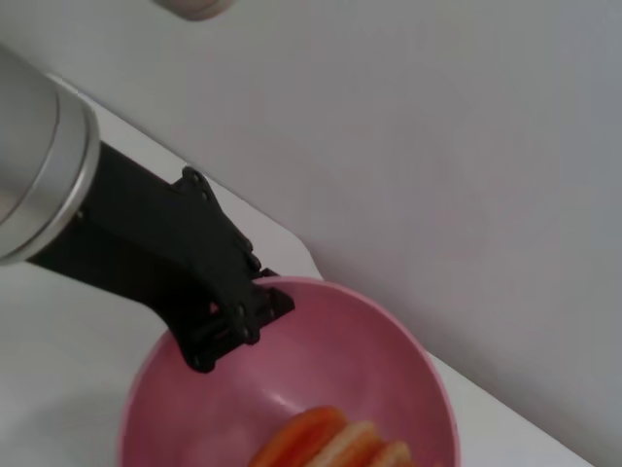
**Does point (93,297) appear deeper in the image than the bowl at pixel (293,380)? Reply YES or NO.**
YES.

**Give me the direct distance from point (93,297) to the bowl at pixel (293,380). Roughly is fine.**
7 in.

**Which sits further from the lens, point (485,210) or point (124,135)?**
Point (124,135).

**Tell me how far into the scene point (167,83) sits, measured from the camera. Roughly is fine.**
22 in.

